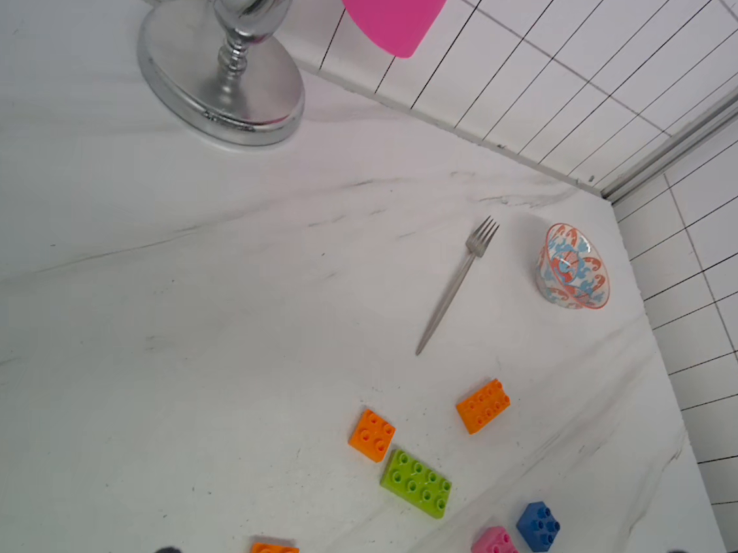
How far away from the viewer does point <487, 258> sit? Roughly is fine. Approx. 56 centimeters
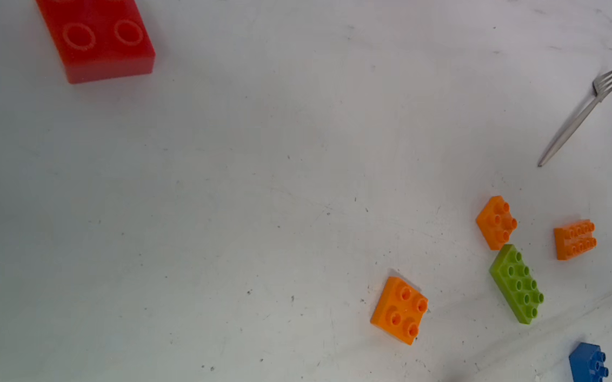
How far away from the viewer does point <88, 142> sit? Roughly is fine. Approx. 18 centimeters
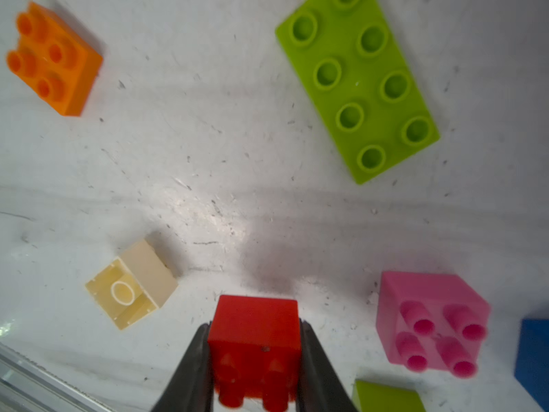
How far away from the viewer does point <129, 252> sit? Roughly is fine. Approx. 11 centimeters
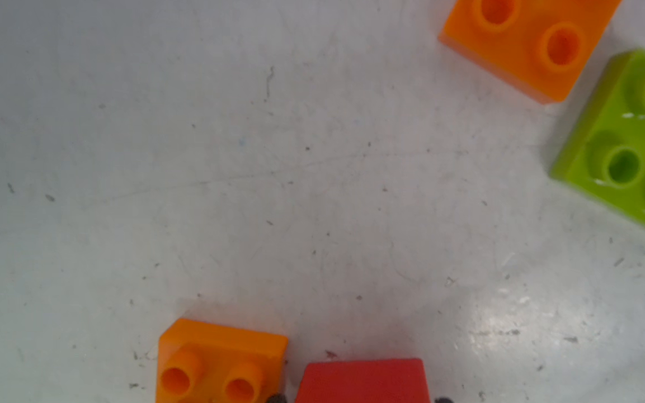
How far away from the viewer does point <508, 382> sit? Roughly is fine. Approx. 10 centimeters
